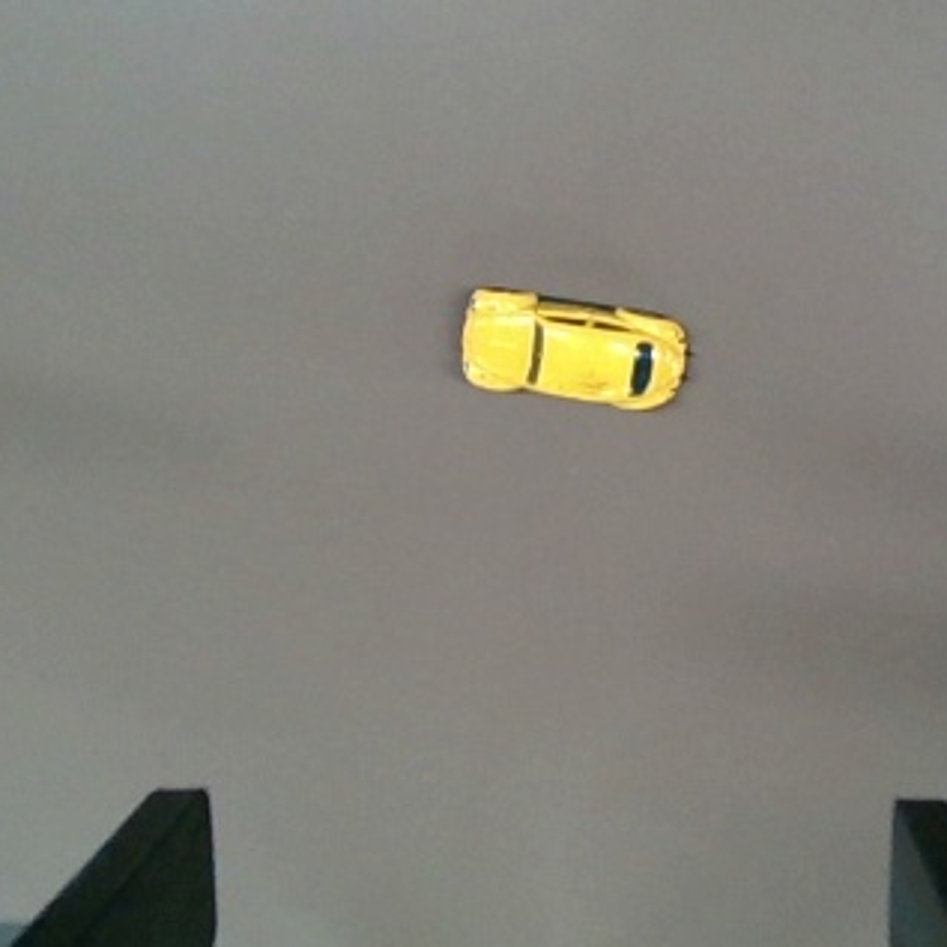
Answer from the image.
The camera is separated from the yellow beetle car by fifty-four centimetres.
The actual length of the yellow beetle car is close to eleven centimetres.
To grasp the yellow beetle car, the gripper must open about five centimetres.
